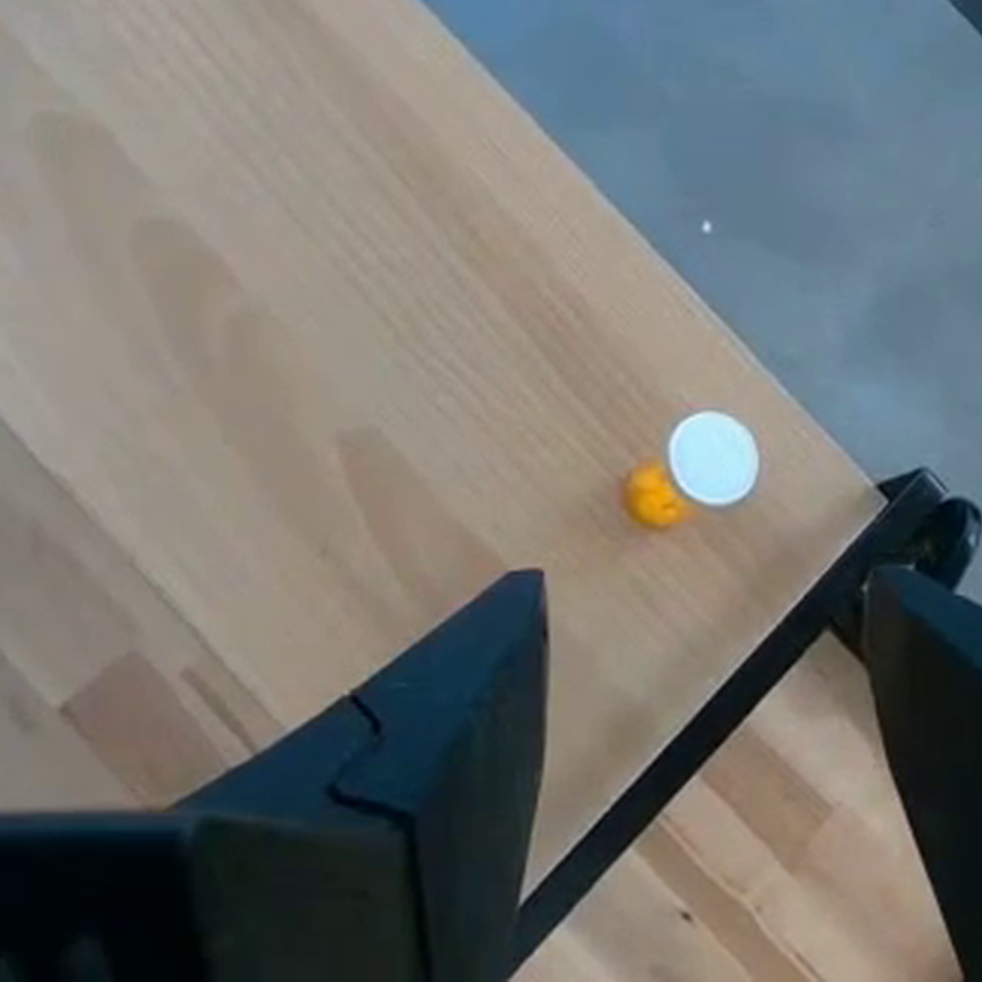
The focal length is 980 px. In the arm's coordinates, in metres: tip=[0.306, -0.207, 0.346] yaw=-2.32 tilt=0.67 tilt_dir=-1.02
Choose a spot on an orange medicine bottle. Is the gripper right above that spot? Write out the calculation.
Orange medicine bottle: at (693, 469)
Going straight down, the gripper lands at: (523, 684)
Offset right in the image: about 0.039 m
Offset up in the image: about 0.055 m
Image right, in the arm's axes = (cos(yaw), sin(yaw)) = (cos(-2.32), sin(-2.32)) = (-0.681, -0.732)
Image up, in the arm's axes = (-sin(yaw), cos(yaw)) = (0.732, -0.681)
Move = offset right * image right + offset up * image up = 0.039 * (-0.681, -0.732) + 0.055 * (0.732, -0.681) = (0.014, -0.066) m
Goal = tip + move = (0.306, -0.207) + (0.014, -0.066) = (0.320, -0.273) m
Distance to move = sqrt(0.014^2 + (-0.066)^2) = 0.067 m
Lined up (within 0.02 m)? 0.067 >= 0.02, so no
